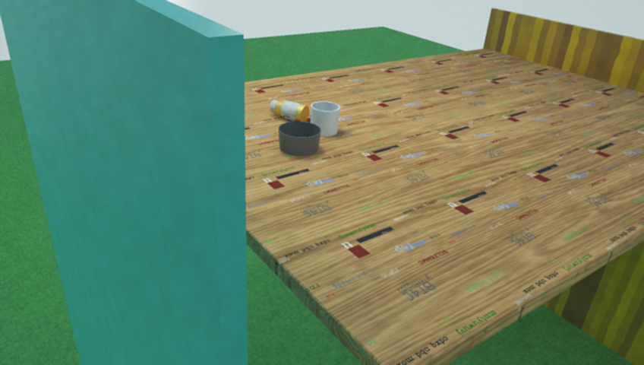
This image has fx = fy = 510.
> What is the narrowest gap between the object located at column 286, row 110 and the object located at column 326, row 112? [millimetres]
30
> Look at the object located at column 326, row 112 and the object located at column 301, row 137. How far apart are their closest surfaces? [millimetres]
39
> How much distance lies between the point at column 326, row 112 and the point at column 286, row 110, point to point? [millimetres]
125
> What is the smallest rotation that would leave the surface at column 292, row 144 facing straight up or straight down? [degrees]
85
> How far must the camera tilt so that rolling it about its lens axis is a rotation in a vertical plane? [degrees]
28
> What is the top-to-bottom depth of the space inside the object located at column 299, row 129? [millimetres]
41
